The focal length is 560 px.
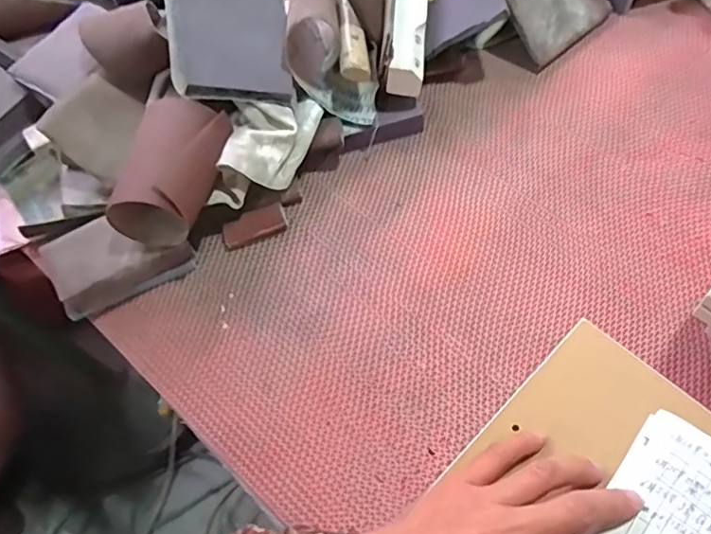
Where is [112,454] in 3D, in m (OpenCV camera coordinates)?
(-0.475, 0.377, 1.149)

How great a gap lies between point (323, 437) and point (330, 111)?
1.061 feet

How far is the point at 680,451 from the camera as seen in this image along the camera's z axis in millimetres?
307

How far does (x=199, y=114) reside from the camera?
1.765 ft

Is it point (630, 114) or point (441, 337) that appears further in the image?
point (630, 114)

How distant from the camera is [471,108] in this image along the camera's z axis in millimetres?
620

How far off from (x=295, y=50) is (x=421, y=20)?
0.131 meters

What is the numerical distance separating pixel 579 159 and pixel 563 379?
1.000 ft

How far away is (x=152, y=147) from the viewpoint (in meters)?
0.510

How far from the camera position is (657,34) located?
0.632 meters

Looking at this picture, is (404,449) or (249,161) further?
(249,161)

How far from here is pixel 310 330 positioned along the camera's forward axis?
1.711ft

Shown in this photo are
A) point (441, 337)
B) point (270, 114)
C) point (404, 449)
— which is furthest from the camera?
point (270, 114)

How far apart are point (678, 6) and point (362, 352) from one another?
564mm

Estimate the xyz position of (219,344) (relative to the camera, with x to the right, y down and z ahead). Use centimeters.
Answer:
(-12.0, 7.1, 51.8)

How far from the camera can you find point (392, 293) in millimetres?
534

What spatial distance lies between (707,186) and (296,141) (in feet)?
1.339

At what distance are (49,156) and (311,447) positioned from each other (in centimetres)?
40.3

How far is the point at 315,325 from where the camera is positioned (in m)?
0.524

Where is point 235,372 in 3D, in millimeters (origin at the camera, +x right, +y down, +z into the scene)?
(-103, 95, 503)

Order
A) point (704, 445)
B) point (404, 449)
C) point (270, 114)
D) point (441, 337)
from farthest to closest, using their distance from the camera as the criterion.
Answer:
point (270, 114) > point (441, 337) > point (404, 449) > point (704, 445)

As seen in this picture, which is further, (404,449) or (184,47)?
(184,47)

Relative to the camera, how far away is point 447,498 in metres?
0.297
